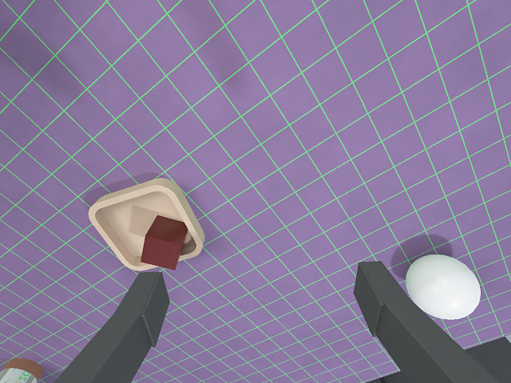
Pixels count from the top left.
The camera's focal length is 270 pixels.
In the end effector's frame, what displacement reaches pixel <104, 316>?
The move is 20.7 cm to the left, 21.9 cm down and 15.4 cm forward.
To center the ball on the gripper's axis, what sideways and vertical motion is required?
18.5 cm to the right and 10.4 cm down should do it.
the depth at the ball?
Looks like 26.4 cm.
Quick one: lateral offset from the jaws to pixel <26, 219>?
24.9 cm to the left, roughly.
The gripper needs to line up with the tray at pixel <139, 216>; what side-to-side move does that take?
Maybe 12.4 cm to the left.
